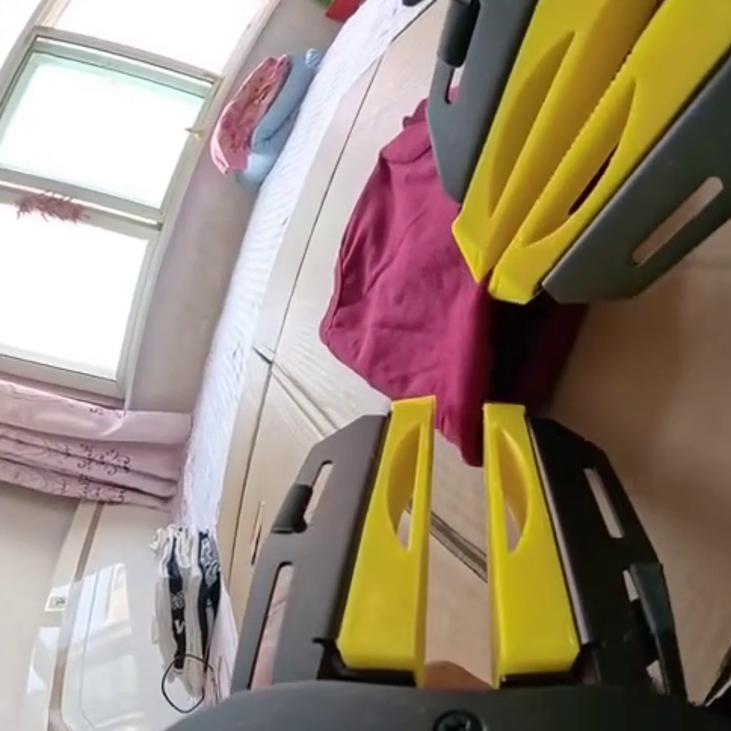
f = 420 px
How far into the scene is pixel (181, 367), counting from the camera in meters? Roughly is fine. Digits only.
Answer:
3.84
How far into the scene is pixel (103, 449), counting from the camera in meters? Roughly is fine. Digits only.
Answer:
3.39
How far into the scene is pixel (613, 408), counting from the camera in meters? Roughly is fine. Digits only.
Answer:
0.25
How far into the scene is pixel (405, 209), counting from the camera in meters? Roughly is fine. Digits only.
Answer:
0.56
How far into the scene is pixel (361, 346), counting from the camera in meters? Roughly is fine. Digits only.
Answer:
0.57
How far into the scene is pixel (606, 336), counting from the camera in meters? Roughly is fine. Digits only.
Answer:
0.27
